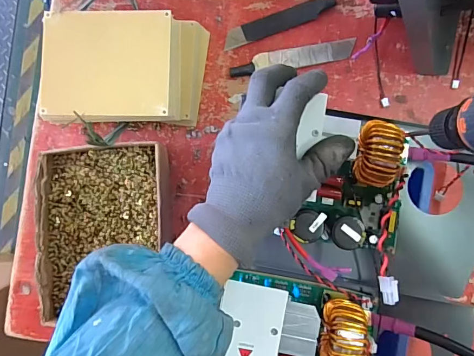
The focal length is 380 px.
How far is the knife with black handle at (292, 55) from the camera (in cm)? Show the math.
Endpoints: (229, 68), (353, 48)
Real size ≈ 15.6 cm
Size in pixels = √((353 − 229)² + (68 − 48)²) = 126 px
Distance from the camera = focal length × real size / size in pixels = 380 × 15.6 / 126 = 47.0 cm
